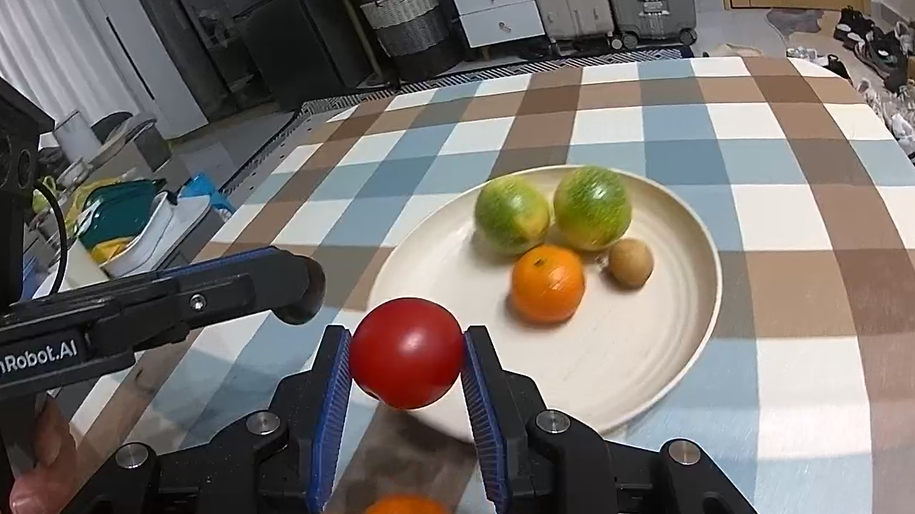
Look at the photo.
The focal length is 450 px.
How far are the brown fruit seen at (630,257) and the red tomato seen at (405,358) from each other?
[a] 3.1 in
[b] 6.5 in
b
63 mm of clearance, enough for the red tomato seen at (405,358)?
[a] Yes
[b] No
a
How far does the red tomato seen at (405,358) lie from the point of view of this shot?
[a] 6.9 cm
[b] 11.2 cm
b
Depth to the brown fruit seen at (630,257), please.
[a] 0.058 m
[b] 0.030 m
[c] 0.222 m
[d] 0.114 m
c
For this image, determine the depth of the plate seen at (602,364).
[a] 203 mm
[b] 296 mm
a
